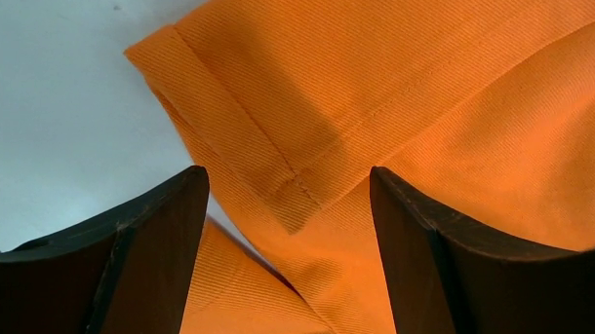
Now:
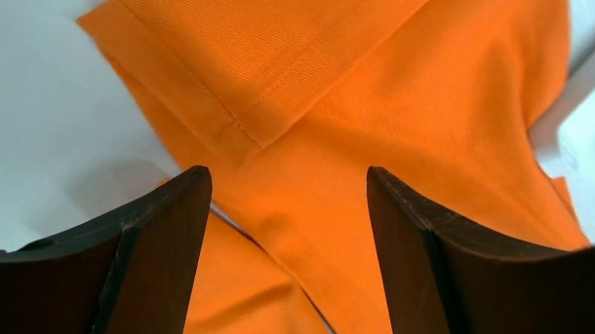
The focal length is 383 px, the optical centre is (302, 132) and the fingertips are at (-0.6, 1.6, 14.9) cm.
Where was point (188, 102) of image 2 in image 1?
[245, 152]
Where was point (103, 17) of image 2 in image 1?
[155, 48]
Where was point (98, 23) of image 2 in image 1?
[147, 55]
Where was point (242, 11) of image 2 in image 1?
[318, 50]
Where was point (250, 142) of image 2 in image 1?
[311, 203]
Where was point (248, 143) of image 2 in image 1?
[309, 205]
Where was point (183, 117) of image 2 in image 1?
[237, 168]
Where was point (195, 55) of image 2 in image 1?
[258, 98]
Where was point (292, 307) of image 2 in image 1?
out of view
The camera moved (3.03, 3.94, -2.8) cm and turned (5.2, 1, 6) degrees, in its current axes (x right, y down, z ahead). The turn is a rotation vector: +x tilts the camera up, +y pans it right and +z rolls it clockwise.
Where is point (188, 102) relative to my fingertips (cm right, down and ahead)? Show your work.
In image 1: (245, 152)
Lens distortion: small
Corrected for the turn = (245, 152) rotated by (-5.2, -1, -6) degrees = (242, 193)
Shift in y = 193 - 102 = 91 px
Pixels from centre = 193 - 132 = 61 px
Depth = (focal length * move down - pixels from centre * move ahead) / shift = (383 * 3.94 - 61 * (-2.8)) / 91 = (1509.02 - (-170.8)) / 91 = 1679.82 / 91 = 18.5 cm
Right of the camera = (x - centre x) * depth / focal length = (188 - 302) * 18.5 / 383 = -5.5 cm
Down from the camera = (y - centre y) * depth / focal length = (102 - 132) * 18.5 / 383 = -1.4 cm
Offset = (right, down, depth) - fingertips = (-5.5, -1.4, 18.5) - (-0.6, 1.6, 14.9) = (-4.9, -3.0, 3.6) cm
Would the fingertips close on that exact spot? no
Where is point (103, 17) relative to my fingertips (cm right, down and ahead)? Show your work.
In image 1: (155, 48)
Lens distortion: small
Corrected for the turn = (155, 48) rotated by (-5.2, -1, -6) degrees = (143, 99)
Shift in y = 99 - 17 = 82 px
Pixels from centre = 99 - 132 = -33 px
Depth = (focal length * move down - pixels from centre * move ahead) / shift = (383 * 3.94 - (-33) * (-2.8)) / 82 = (1509.02 - 92.4) / 82 = 1416.62 / 82 = 17.3 cm
Right of the camera ≈ -9.1 cm
Down from the camera ≈ -5.3 cm
Offset = (right, down, depth) - fingertips = (-9.1, -5.3, 17.3) - (-0.6, 1.6, 14.9) = (-8.5, -6.9, 2.4) cm
Would the fingertips close on that exact spot? no
